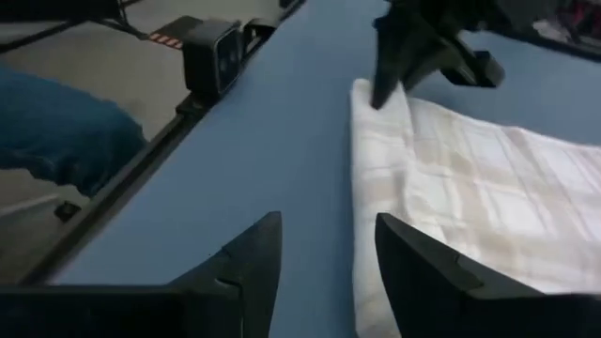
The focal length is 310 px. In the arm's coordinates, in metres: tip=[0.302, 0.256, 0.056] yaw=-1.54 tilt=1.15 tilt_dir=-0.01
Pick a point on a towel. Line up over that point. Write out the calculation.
Towel: at (470, 188)
Where the gripper would land: (307, 301)
Gap right in the image ≈ 0.133 m
Gap up in the image ≈ 0.099 m
Image right, in the arm's axes = (cos(yaw), sin(yaw)) = (cos(-1.54), sin(-1.54)) = (0.031, -1.000)
Image up, in the arm's axes = (-sin(yaw), cos(yaw)) = (1.000, 0.031)
Move = gap right * image right + gap up * image up = 0.133 * (0.031, -1.000) + 0.099 * (1.000, 0.031) = (0.103, -0.130) m
Target = tip + move = (0.302, 0.256) + (0.103, -0.130) = (0.405, 0.126) m
Length of the move = sqrt(0.103^2 + (-0.130)^2) = 0.166 m
Lined up already (within 0.02 m)? 0.166 >= 0.02, so no
